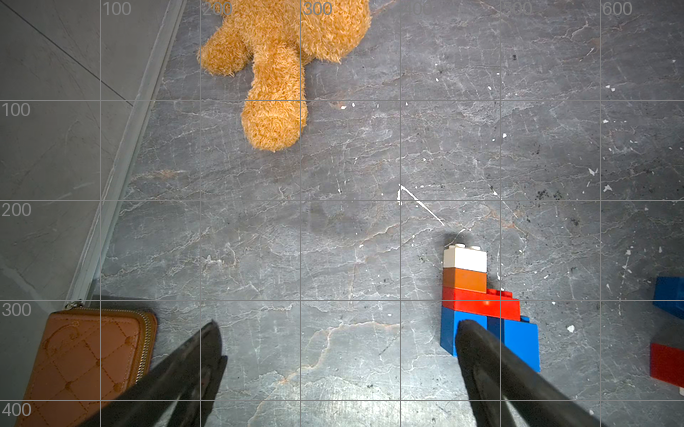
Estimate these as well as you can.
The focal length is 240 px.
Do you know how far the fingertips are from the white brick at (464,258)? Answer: 20 centimeters
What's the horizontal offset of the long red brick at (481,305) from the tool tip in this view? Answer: Right 14 centimeters
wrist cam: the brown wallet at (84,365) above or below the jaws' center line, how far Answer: Down 14 centimeters
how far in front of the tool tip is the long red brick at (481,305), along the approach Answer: 10 centimeters
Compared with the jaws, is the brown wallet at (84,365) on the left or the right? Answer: Left
